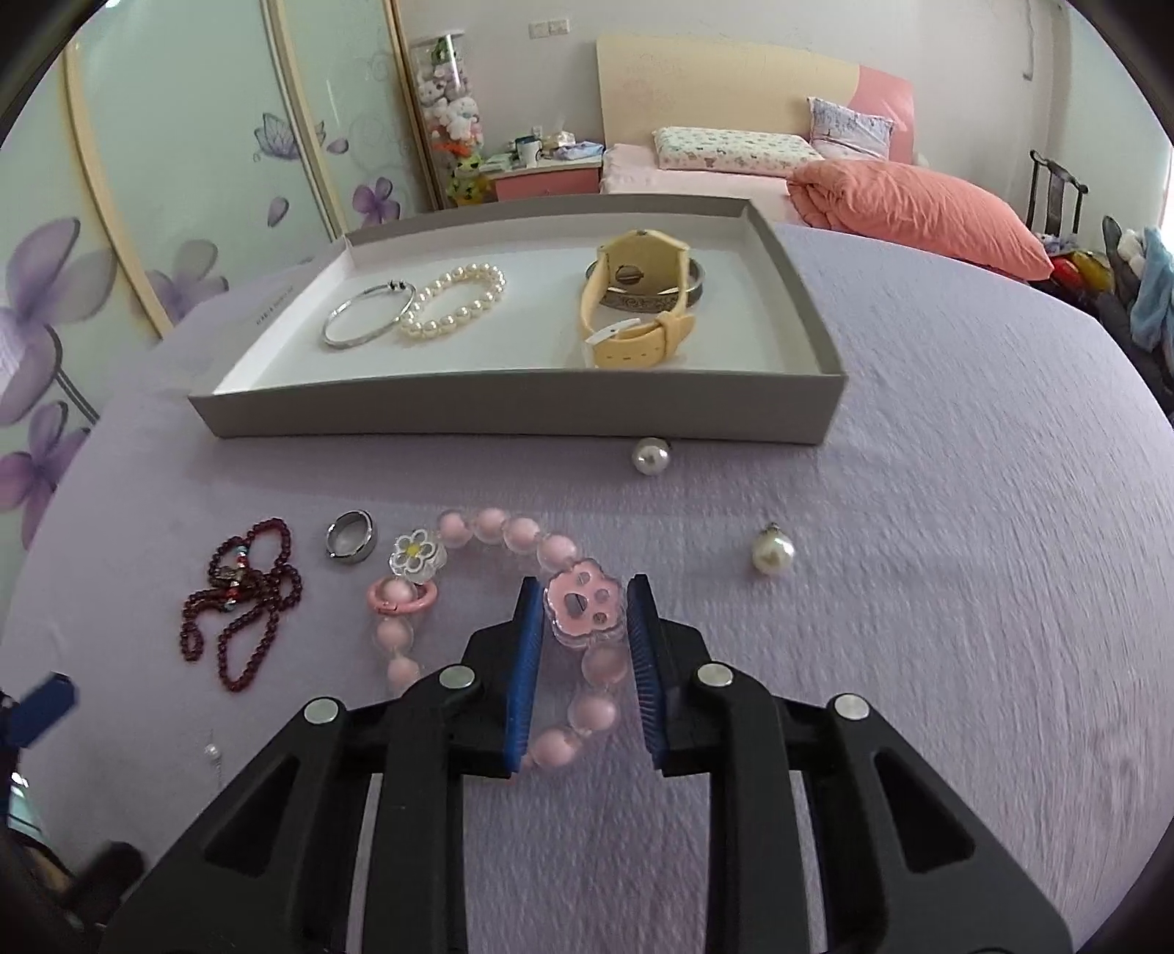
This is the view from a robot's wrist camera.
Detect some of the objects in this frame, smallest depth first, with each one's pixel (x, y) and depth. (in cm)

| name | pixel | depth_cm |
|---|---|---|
| pink beaded bracelet | [583, 604] | 12.0 |
| pearl earring | [773, 552] | 12.9 |
| dark red beaded bracelet | [232, 582] | 13.8 |
| silver ring | [338, 553] | 14.7 |
| pearl earring | [651, 456] | 15.7 |
| gray shallow box | [760, 362] | 19.2 |
| yellow wristwatch | [640, 261] | 21.0 |
| silver bangle | [616, 297] | 22.2 |
| white pearl bracelet | [412, 324] | 23.0 |
| floral pillow | [750, 153] | 125.5 |
| pink nightstand | [550, 177] | 154.4 |

